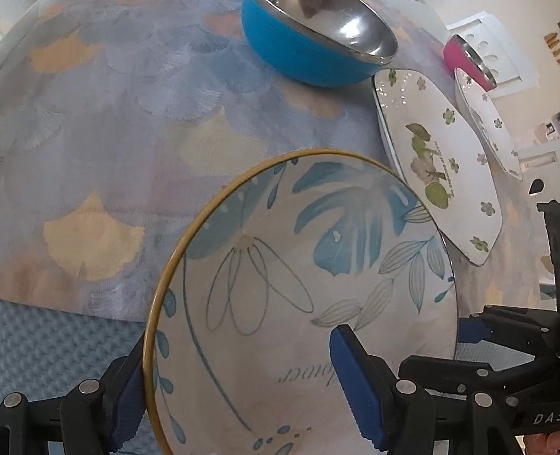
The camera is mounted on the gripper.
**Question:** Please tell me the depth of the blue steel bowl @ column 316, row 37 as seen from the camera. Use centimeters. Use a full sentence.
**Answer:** The estimated depth of the blue steel bowl @ column 316, row 37 from the camera is 14.1 cm.

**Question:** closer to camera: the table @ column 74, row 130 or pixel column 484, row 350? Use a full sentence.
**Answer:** Out of the table @ column 74, row 130 and pixel column 484, row 350, closest to the camera is the table @ column 74, row 130.

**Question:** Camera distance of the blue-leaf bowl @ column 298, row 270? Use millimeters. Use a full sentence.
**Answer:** The range from the camera to the blue-leaf bowl @ column 298, row 270 is 139 mm.

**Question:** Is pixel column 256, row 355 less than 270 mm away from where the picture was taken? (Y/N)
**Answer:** Y

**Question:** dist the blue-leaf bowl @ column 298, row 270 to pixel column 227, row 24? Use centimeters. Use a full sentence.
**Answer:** The distance from the blue-leaf bowl @ column 298, row 270 to pixel column 227, row 24 is 20.2 cm.

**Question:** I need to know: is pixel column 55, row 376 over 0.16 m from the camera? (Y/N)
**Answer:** N

